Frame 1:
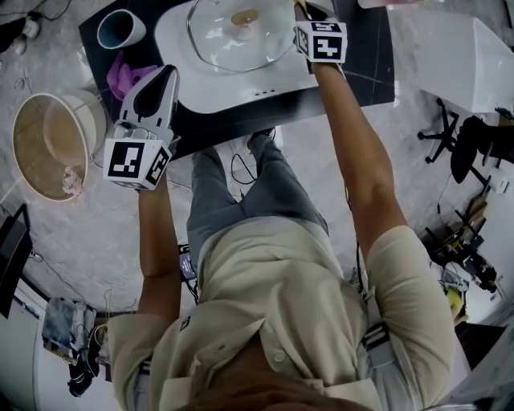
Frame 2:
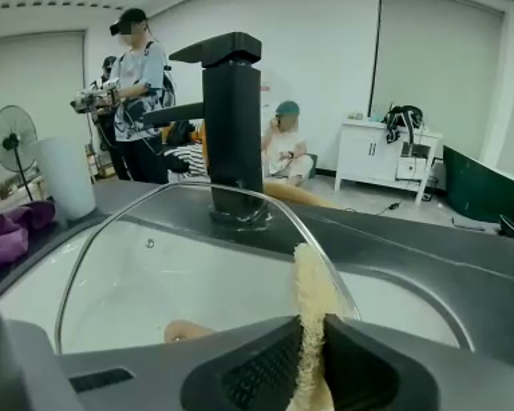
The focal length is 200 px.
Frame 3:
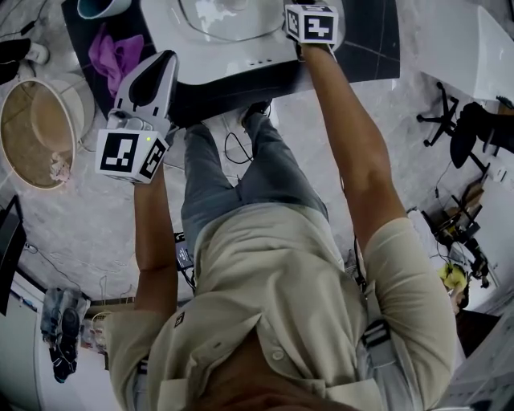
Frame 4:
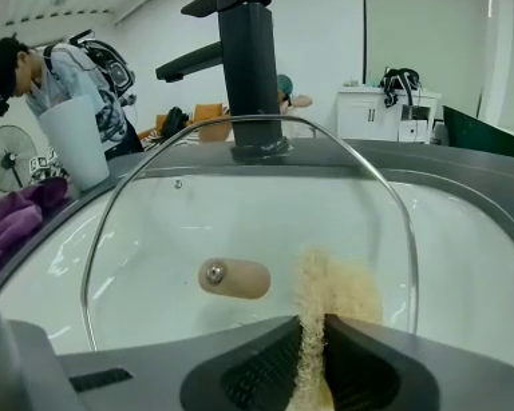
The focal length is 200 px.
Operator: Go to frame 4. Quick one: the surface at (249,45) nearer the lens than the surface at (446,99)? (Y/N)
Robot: Y
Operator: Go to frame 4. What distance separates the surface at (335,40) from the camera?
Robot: Depth: 182.7 cm.
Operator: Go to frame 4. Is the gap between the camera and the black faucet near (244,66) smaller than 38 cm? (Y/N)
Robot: Y
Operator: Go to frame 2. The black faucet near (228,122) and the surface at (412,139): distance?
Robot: Estimated: 187.9 cm.
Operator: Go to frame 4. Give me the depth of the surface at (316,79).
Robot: I'd say 215.7 cm.
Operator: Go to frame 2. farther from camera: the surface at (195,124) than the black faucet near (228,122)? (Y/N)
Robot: Y
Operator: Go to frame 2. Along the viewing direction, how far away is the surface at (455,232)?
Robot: I'd estimate 16.2 cm.
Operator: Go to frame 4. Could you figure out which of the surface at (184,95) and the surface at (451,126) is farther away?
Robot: The surface at (184,95) lies farther out.
